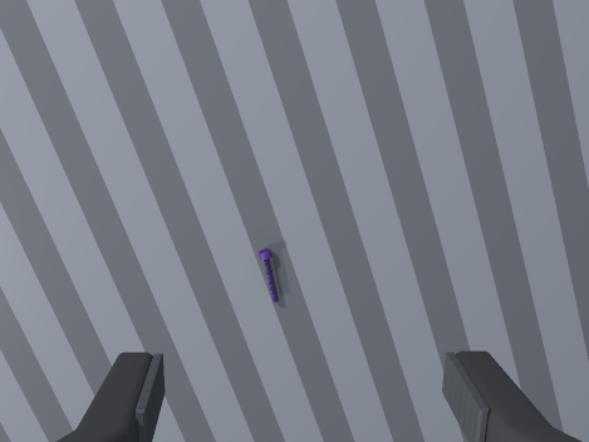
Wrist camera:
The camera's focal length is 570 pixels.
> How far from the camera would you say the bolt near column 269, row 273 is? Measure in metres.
0.254 m, roughly.
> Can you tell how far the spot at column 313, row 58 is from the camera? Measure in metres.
Maybe 0.229 m.
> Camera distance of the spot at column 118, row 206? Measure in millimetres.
It's about 246 mm away.
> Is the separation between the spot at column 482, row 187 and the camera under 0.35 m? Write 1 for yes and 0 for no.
1
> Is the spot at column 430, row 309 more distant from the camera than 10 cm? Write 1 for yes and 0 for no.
1
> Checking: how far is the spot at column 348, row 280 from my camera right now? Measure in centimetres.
It's about 26.1 cm away.
